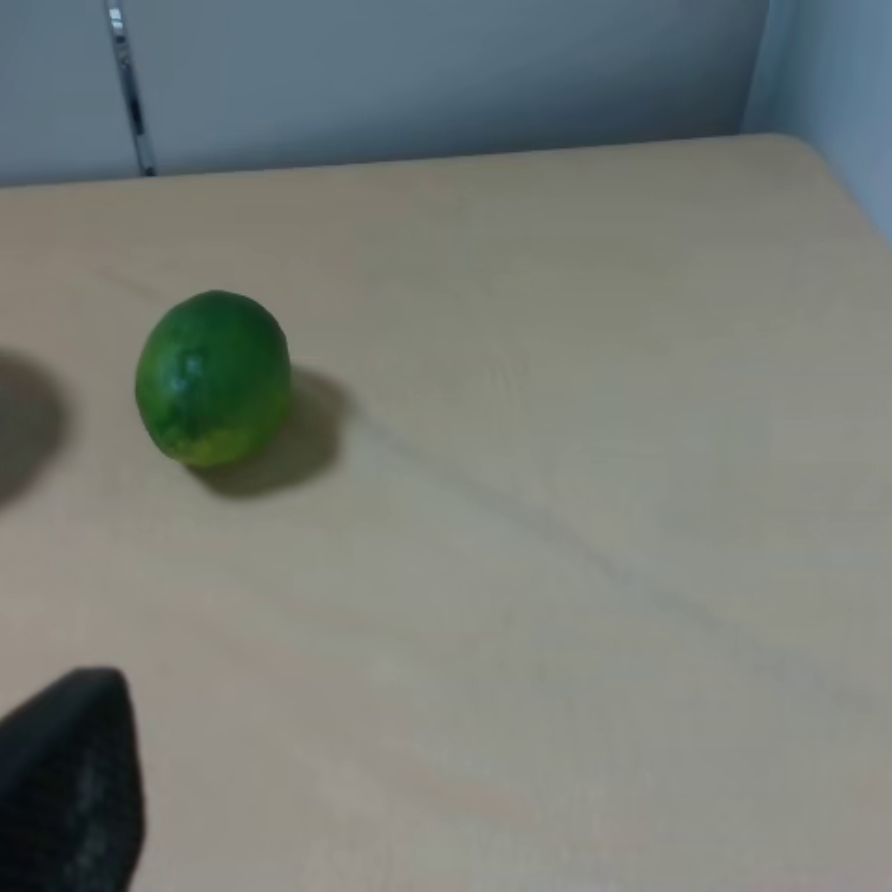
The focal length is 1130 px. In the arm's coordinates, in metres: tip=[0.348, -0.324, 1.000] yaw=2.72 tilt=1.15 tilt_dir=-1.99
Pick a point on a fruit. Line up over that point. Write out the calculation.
Fruit: at (216, 367)
Going straight down, the gripper lands: below the image
Gap right in the image ~ -0.123 m
Gap up in the image ~ 0.286 m
Image right, in the arm's axes = (cos(yaw), sin(yaw)) = (cos(2.72), sin(2.72)) = (-0.912, 0.409)
Image up, in the arm's axes = (-sin(yaw), cos(yaw)) = (-0.409, -0.912)
Move = gap right * image right + gap up * image up = -0.123 * (-0.912, 0.409) + 0.286 * (-0.409, -0.912) = (-0.005, -0.311) m
Goal = tip + move = (0.348, -0.324) + (-0.005, -0.311) = (0.343, -0.635) m
Length of the move = sqrt((-0.005)**2 + (-0.311)**2) = 0.311 m
Already lined up (within 0.02 m)? 0.311 >= 0.02, so no
